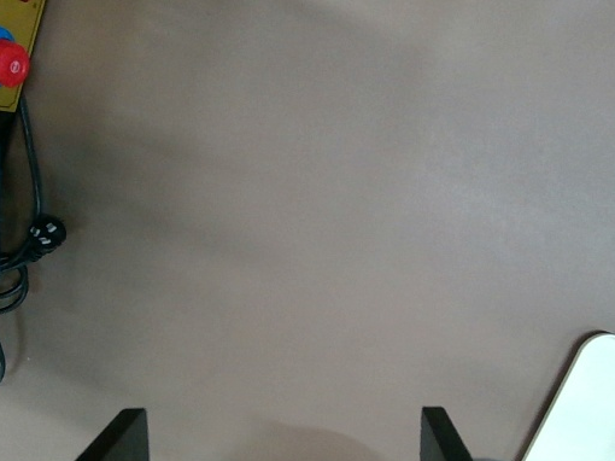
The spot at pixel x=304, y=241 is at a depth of 53 centimeters.
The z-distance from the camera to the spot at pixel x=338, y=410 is 55 centimeters.
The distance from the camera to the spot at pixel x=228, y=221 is 53 centimeters.
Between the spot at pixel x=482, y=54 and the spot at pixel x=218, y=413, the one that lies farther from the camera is the spot at pixel x=218, y=413.
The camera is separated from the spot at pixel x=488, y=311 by 51 centimeters.
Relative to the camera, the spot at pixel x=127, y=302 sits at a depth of 56 centimeters.
